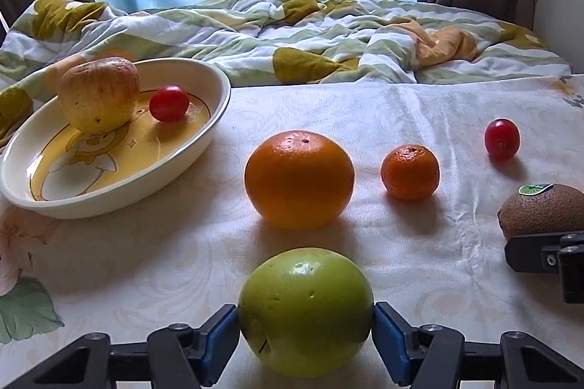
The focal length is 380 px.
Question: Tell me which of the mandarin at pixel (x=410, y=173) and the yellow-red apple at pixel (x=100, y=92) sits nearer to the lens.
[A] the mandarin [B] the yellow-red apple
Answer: [A] the mandarin

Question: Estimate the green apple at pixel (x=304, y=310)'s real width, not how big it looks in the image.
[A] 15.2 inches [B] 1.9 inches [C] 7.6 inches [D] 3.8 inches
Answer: [B] 1.9 inches

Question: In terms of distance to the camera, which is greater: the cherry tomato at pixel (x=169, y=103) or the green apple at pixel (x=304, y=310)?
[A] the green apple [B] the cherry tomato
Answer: [B] the cherry tomato

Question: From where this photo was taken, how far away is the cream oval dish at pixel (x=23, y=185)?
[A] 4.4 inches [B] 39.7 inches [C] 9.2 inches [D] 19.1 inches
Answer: [C] 9.2 inches

